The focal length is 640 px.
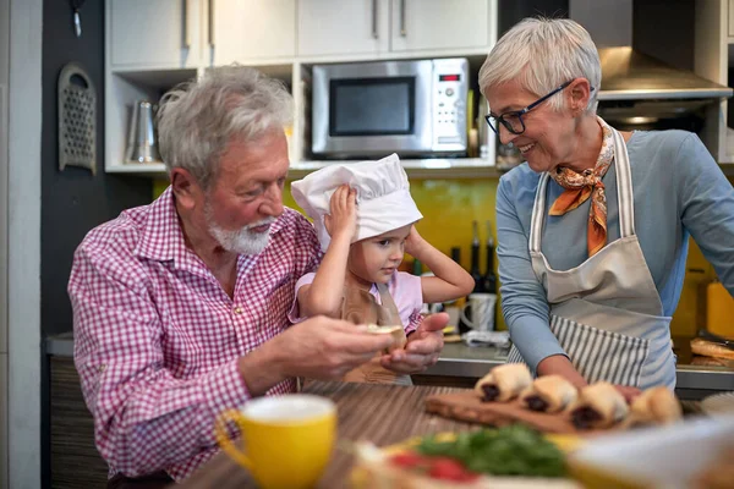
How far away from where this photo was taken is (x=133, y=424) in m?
1.15

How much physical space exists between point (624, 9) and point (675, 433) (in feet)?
8.71

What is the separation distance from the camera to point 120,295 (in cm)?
131

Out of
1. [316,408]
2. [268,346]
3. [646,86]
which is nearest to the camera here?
[316,408]

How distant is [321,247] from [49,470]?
1886 millimetres

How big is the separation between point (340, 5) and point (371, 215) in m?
1.57

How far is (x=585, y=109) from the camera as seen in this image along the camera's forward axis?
1586 mm

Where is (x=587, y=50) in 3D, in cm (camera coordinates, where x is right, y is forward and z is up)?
(54, 156, 47)

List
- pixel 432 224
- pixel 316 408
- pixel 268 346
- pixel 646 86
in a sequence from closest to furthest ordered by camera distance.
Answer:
1. pixel 316 408
2. pixel 268 346
3. pixel 646 86
4. pixel 432 224

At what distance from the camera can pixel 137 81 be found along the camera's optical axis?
3336 millimetres

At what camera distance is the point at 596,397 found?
0.92 meters

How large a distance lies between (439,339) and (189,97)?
0.78m

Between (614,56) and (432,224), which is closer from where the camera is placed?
(614,56)

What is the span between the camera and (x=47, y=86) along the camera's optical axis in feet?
8.96

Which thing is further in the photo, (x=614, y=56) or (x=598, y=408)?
(x=614, y=56)

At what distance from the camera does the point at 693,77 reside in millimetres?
2598

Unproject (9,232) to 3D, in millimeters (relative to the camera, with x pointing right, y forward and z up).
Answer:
(-1534, 2746, 50)

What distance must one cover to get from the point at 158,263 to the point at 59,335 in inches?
67.7

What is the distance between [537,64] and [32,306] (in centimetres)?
232

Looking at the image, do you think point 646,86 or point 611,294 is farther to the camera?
point 646,86

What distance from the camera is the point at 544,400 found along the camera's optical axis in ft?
3.16

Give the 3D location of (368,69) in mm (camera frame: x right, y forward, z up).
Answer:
(8, 2848, 781)

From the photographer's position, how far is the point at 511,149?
2799mm
